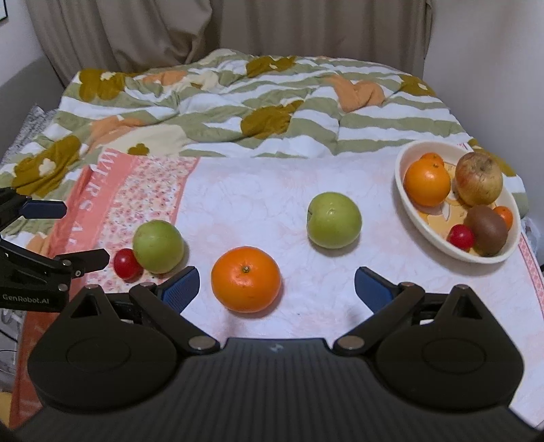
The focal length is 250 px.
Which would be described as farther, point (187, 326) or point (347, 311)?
point (347, 311)

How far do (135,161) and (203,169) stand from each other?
136 millimetres

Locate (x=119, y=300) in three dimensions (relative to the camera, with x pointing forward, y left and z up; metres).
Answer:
(0.078, 0.059, -0.035)

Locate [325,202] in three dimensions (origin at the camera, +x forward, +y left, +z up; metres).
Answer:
(0.232, -0.047, 0.006)

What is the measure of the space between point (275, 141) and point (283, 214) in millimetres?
369

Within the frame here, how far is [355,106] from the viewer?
76.3 centimetres

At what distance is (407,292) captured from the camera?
0.264 ft

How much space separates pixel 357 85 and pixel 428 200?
0.724 meters

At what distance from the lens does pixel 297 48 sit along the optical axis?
1167 mm

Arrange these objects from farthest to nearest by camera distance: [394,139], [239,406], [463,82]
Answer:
1. [463,82]
2. [394,139]
3. [239,406]

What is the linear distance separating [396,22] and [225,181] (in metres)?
1.381

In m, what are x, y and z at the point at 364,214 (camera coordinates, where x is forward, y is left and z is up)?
(0.278, -0.102, -0.007)

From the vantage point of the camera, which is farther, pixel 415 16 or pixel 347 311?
pixel 415 16

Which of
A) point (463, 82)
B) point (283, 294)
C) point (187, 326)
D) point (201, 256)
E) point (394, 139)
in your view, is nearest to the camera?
point (187, 326)

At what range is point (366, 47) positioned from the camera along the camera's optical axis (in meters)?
1.142

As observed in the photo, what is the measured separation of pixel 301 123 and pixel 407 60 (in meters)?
1.049

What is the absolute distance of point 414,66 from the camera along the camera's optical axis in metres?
1.078

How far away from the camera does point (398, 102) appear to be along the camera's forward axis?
30.69 inches

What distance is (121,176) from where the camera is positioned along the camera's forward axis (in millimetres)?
345

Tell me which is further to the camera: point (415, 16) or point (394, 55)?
point (394, 55)

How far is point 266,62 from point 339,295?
1.094 meters

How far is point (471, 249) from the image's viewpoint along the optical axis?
0.230m

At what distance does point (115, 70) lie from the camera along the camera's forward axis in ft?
3.454
